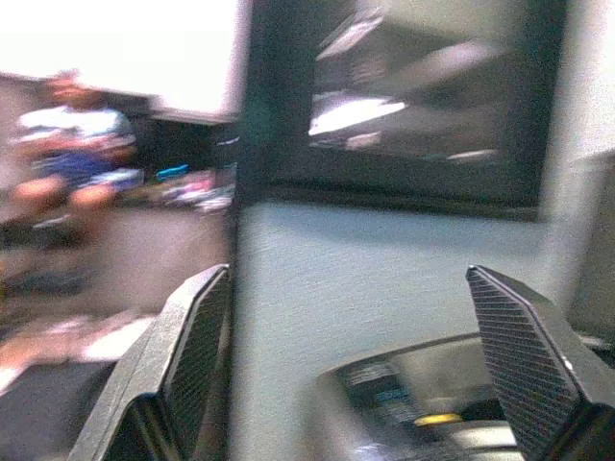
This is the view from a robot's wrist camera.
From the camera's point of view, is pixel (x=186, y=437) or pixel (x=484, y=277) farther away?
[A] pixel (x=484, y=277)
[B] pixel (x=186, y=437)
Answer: A
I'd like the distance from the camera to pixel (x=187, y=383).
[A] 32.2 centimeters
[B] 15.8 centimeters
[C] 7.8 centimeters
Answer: C
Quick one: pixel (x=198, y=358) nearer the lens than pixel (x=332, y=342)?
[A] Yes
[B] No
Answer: A
